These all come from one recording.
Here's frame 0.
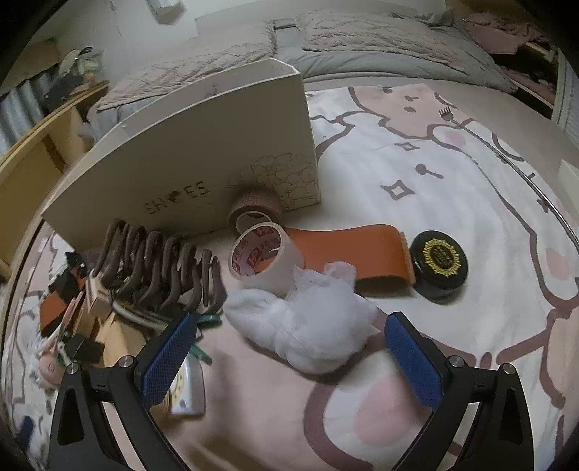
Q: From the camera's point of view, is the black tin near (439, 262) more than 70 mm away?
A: Yes
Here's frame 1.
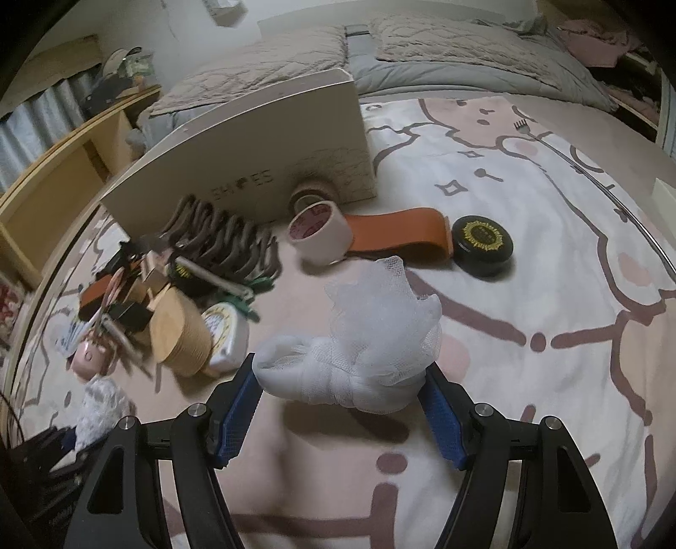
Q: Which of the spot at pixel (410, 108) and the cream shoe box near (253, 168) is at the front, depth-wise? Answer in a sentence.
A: Of the spot at pixel (410, 108) and the cream shoe box near (253, 168), the one in front from the camera's view is the cream shoe box near (253, 168).
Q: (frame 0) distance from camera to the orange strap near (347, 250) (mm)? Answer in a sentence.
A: The camera sees the orange strap near (347, 250) at a depth of 146 mm.
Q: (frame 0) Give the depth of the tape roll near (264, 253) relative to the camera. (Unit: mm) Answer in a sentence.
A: The range from the camera to the tape roll near (264, 253) is 162 mm.
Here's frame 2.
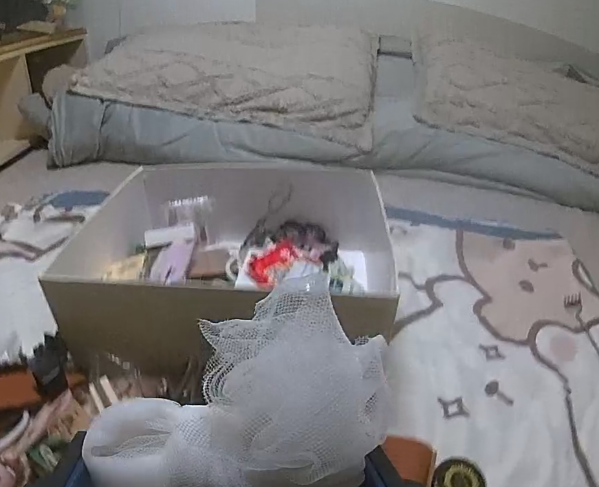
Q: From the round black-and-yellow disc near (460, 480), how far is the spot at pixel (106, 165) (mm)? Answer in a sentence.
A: The real-world distance between the round black-and-yellow disc near (460, 480) and the spot at pixel (106, 165) is approximately 892 mm.
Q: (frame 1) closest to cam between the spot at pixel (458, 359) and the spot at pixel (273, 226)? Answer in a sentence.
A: When the spot at pixel (458, 359) and the spot at pixel (273, 226) are compared by distance to the camera, the closer is the spot at pixel (458, 359).
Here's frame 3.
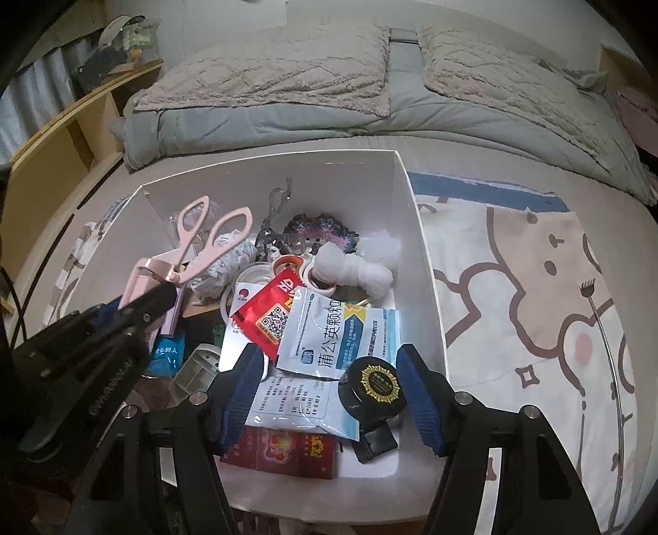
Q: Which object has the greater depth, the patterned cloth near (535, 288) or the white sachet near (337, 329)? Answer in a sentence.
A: Comparing the white sachet near (337, 329) and the patterned cloth near (535, 288), the more distant object is the patterned cloth.
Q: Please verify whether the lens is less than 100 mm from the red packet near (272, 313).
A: No
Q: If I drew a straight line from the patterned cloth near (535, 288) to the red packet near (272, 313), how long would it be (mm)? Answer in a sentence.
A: The vector from the patterned cloth near (535, 288) to the red packet near (272, 313) has a length of 300 mm.
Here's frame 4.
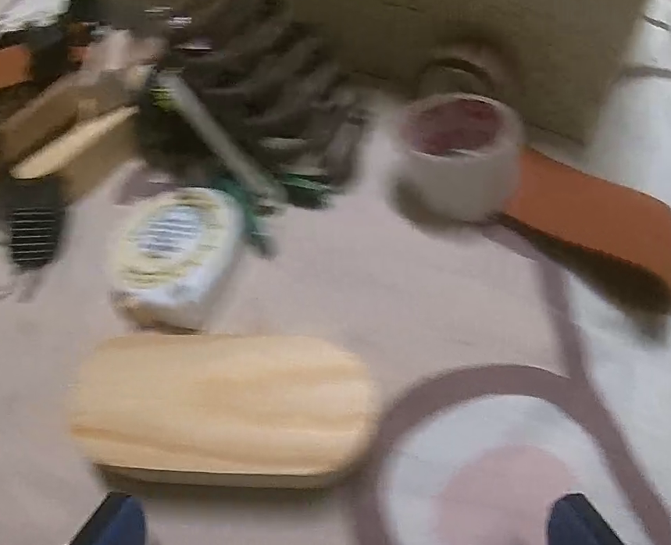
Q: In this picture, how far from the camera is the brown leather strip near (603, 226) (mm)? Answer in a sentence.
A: The photo places the brown leather strip near (603, 226) at a depth of 153 mm.
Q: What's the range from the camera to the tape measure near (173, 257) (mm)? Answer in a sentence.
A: Measured from the camera, the tape measure near (173, 257) is 152 mm away.
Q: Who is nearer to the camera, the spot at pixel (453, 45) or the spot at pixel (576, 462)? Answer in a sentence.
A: The spot at pixel (453, 45) and the spot at pixel (576, 462) differ in depth, and the closer of them is the spot at pixel (576, 462).
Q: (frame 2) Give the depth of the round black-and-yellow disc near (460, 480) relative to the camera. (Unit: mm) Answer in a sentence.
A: The round black-and-yellow disc near (460, 480) appears at a camera distance of 270 mm.
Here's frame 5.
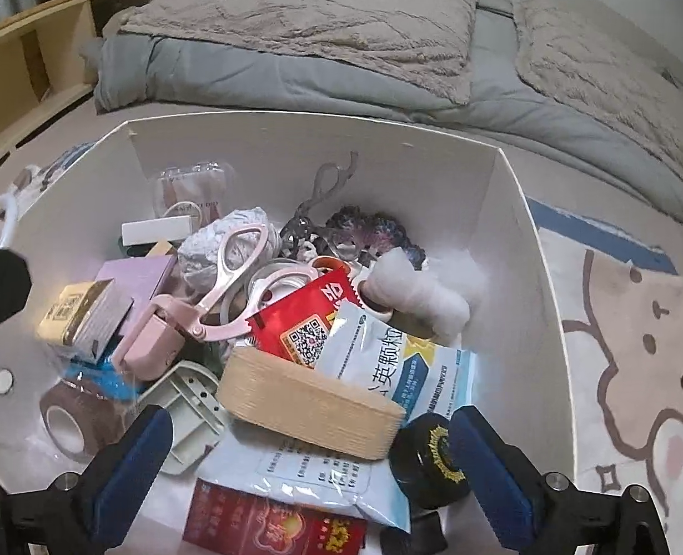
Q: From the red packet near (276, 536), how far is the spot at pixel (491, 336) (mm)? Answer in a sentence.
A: The real-world distance between the red packet near (276, 536) and the spot at pixel (491, 336) is approximately 156 mm.
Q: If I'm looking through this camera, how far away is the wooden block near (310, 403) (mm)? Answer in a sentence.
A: Seen from the camera, the wooden block near (310, 403) lies at a depth of 135 mm.
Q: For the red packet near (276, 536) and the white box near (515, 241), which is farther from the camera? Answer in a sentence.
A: Between the red packet near (276, 536) and the white box near (515, 241), the one lying at greater depth is the white box.
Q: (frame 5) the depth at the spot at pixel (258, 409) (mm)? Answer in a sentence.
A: The spot at pixel (258, 409) has a depth from the camera of 128 mm.
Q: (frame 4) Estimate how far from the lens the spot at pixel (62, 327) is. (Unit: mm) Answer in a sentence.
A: As far as I can tell, the spot at pixel (62, 327) is 153 mm from the camera.
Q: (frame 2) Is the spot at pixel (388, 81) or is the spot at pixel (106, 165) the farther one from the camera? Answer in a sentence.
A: Of the spot at pixel (388, 81) and the spot at pixel (106, 165), the one sitting further away is the spot at pixel (388, 81).
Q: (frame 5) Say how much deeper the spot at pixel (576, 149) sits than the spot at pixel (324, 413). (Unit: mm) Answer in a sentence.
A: The depth gap between the spot at pixel (324, 413) and the farther spot at pixel (576, 149) is 356 mm.
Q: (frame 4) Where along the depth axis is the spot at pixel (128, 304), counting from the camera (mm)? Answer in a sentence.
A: From the lens, the spot at pixel (128, 304) is about 151 mm away.
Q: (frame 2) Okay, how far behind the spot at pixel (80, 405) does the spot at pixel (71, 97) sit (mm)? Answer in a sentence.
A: Relative to the spot at pixel (80, 405), the spot at pixel (71, 97) is further back by 526 mm.
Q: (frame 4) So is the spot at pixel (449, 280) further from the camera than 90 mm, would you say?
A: Yes
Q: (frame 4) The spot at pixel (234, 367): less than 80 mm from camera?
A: No
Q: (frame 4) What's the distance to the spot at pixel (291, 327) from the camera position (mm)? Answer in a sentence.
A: The spot at pixel (291, 327) has a depth from the camera of 148 mm.
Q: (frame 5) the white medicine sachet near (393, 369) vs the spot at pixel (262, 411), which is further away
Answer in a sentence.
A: Comparing the white medicine sachet near (393, 369) with the spot at pixel (262, 411), the object at greater depth is the white medicine sachet near (393, 369).
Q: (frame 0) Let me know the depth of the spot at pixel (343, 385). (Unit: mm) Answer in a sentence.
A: Seen from the camera, the spot at pixel (343, 385) lies at a depth of 106 mm.
